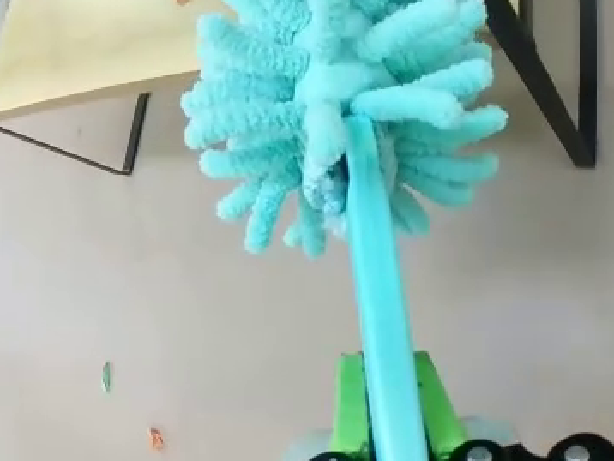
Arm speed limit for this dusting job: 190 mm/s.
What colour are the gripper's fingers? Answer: Bright green
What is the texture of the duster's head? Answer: Fluffy, with soft finger-like strands
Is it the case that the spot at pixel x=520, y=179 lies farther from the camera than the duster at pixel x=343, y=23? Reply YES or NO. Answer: YES
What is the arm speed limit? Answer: 190 mm/s
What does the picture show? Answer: A green gripper holds a fluffy turquoise duster near a light wooden surface with black metal supports, with two small wrapped-looking items on the plain floor or surface below.
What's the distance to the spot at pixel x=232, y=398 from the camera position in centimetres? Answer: roughly 43.8 cm
